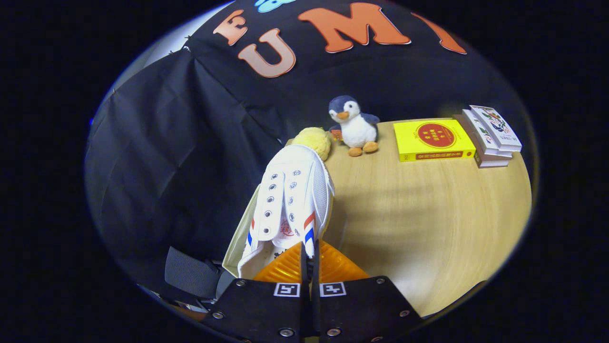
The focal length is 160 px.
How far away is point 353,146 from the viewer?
48.3 cm

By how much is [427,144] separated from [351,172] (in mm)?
258

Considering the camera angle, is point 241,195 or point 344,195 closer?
point 344,195

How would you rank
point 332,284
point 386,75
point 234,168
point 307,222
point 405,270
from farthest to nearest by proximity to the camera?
point 234,168 → point 386,75 → point 405,270 → point 307,222 → point 332,284

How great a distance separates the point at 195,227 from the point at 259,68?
44.03 inches

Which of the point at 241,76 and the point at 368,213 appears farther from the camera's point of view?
the point at 241,76

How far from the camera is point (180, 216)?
0.67 m

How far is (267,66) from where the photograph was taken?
0.57m

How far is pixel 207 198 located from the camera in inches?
31.93

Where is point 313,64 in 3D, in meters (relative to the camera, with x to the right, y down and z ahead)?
(0.021, -0.556, 0.496)

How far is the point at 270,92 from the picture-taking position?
0.75 meters

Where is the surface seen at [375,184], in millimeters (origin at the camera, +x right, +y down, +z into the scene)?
(179, 21, 396)

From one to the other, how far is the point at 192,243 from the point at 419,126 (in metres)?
1.35

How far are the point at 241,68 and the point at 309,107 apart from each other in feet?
1.66

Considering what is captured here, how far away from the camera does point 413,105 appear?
47.1cm

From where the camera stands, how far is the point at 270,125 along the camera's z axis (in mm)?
952

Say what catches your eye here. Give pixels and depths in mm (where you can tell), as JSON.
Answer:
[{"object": "pale wood-grain tabletop", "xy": [427, 214], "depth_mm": 268}, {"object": "storage box", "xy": [238, 238]}, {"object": "red round emblem", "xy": [433, 139], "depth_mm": 337}, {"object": "fuzzy yellow ball", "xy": [314, 140], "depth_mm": 500}]

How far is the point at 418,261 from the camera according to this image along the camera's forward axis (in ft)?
0.70
